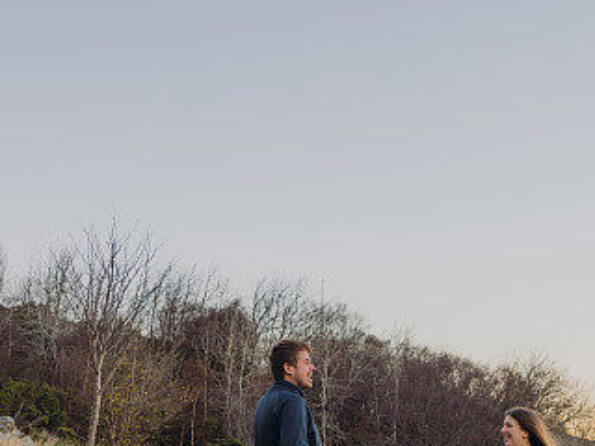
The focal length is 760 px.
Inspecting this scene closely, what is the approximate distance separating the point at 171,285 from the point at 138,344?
12.1m

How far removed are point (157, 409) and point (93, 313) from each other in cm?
491

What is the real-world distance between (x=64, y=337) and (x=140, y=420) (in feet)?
48.2

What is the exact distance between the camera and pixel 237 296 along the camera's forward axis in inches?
1657

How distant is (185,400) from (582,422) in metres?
23.1

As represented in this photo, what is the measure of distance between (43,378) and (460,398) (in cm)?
2130

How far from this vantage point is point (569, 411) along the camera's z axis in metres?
41.0

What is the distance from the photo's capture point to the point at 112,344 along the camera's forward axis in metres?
20.1

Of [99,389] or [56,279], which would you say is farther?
[56,279]

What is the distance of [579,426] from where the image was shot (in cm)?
3974

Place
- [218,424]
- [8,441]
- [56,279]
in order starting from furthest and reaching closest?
1. [56,279]
2. [218,424]
3. [8,441]

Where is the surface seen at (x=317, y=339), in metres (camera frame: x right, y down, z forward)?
(1.08, 5.93, 38.36)

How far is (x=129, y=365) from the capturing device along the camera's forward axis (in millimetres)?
22970

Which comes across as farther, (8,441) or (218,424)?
(218,424)

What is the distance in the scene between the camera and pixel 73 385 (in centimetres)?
2661

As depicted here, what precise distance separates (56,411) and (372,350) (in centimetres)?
2465

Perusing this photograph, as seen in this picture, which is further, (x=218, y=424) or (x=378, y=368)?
(x=378, y=368)

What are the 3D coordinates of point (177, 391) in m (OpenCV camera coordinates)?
(-4.12, 6.08, 27.89)

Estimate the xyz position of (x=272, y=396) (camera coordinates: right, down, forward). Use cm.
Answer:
(-15, 117, 513)

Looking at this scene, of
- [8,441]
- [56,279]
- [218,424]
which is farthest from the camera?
[56,279]

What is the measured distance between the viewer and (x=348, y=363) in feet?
129

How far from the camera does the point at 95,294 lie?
821 inches

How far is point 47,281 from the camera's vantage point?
142 ft
